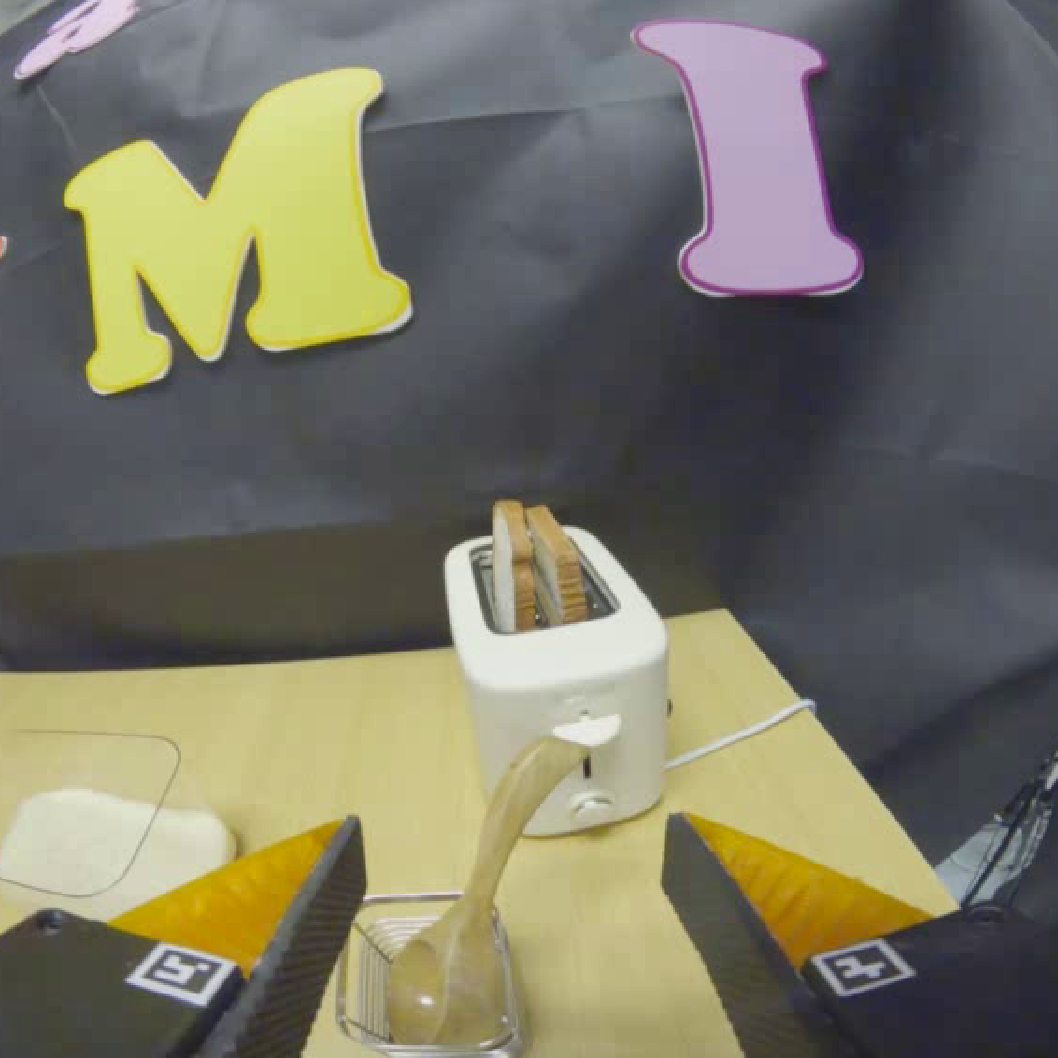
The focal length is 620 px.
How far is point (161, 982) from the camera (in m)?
0.06
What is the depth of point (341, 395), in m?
0.47
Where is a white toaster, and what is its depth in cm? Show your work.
Location: (563, 700)
Edges: (467, 689), (669, 649)
Size in the image = √((669 - 467)² + (689 - 649)²) = 206 px
Real size ≈ 10.9 cm
Distance = focal length · real size / size in the image = 620 · 10.9 / 206 = 32.8 cm
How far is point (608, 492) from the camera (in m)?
0.50
